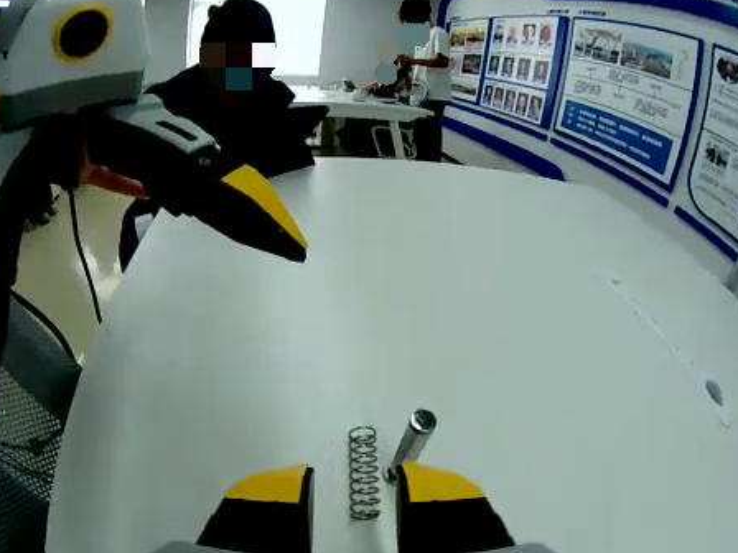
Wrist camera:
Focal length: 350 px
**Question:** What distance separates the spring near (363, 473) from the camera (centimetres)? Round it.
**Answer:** 16

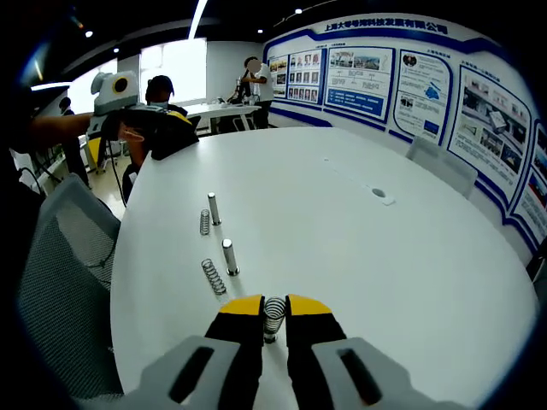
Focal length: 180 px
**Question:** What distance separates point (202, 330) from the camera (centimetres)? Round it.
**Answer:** 16

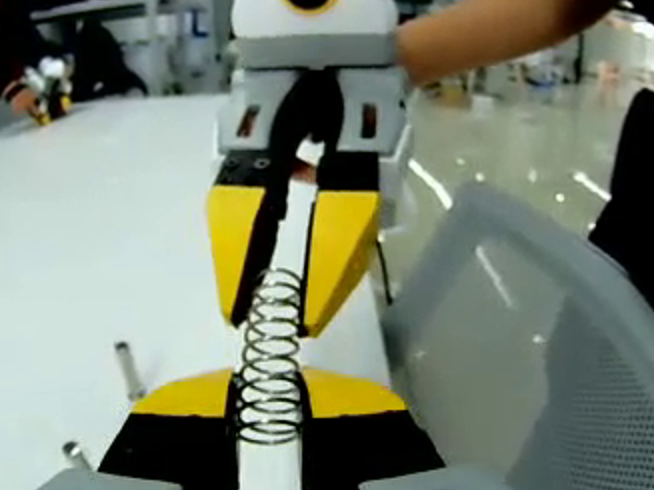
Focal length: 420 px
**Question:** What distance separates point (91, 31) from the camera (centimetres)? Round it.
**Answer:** 190

